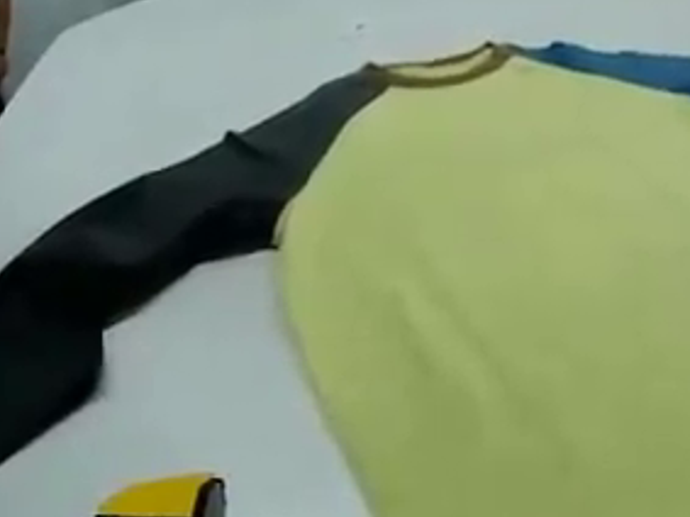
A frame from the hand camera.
1. Can you see whether the spot at 374,49 or the spot at 227,8 is farther from the camera?
The spot at 227,8 is farther.
2. Work out how far the spot at 540,225 is from the camera's viewpoint.
About 258 mm from the camera.
3. How far is the spot at 418,352 from me, looking through this camera?
It's roughly 215 mm from the lens.
